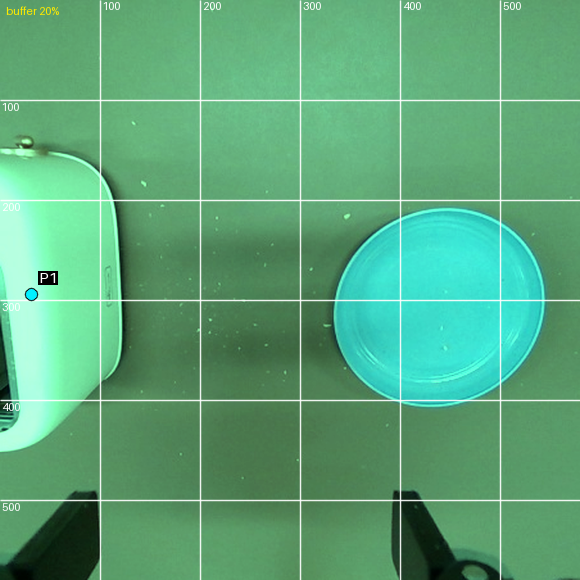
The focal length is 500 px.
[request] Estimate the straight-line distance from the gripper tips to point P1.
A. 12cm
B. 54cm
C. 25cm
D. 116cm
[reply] C. 25cm
